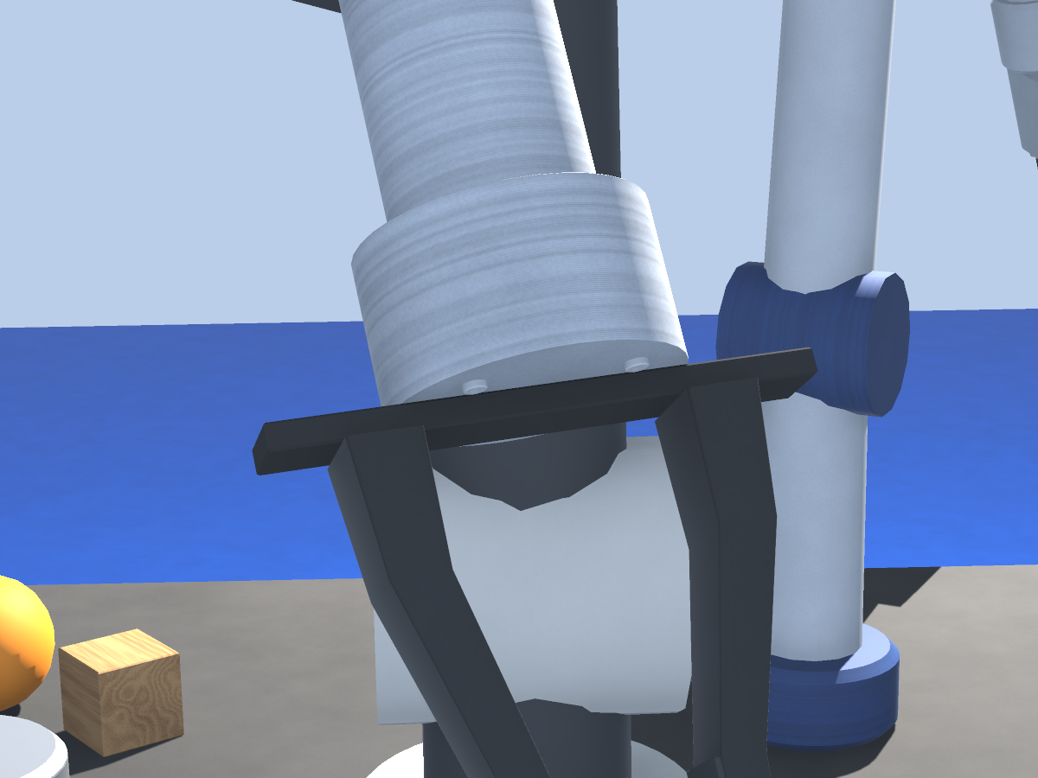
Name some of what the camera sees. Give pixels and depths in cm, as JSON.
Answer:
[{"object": "block", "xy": [121, 691], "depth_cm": 89.7}]

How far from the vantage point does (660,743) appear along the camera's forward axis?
903 mm

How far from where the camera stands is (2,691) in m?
0.924

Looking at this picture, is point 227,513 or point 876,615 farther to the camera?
point 227,513

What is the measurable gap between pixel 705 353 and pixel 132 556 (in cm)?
178.2

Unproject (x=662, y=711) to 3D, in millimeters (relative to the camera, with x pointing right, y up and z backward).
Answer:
(50, -111, -749)

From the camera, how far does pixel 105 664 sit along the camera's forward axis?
0.898m

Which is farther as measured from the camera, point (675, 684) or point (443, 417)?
point (675, 684)

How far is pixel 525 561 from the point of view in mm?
710

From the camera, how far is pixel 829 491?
880 millimetres

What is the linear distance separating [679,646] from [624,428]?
78 mm

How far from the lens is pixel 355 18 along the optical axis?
45.4 cm

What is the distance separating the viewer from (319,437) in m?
0.418

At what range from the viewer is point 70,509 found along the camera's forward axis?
3.871 meters

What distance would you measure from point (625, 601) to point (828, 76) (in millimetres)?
256

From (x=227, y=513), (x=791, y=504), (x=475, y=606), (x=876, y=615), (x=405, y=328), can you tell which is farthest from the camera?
(x=227, y=513)

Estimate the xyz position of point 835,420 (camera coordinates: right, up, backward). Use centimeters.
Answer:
(12.8, -1.3, -87.3)

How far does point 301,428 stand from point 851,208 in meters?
0.483
